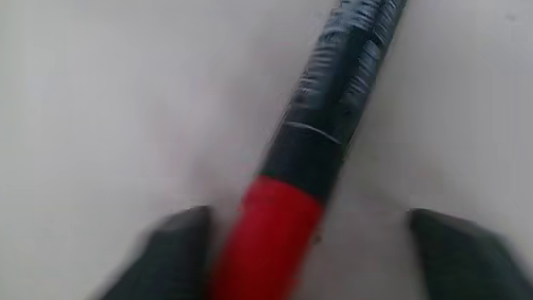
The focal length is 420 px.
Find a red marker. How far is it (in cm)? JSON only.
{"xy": [261, 258], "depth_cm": 8.5}
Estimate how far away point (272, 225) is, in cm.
8.7
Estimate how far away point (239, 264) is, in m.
0.086
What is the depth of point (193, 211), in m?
0.097
